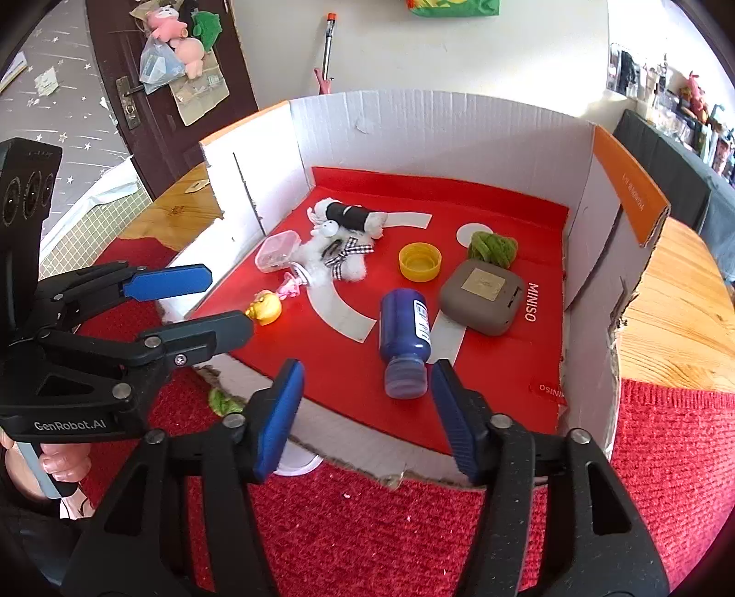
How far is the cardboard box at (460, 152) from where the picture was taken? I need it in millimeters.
207

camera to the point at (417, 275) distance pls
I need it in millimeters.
192

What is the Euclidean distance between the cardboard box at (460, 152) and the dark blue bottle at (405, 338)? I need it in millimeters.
167

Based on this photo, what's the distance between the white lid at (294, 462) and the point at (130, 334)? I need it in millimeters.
218

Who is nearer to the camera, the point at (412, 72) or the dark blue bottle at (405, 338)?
dark blue bottle at (405, 338)

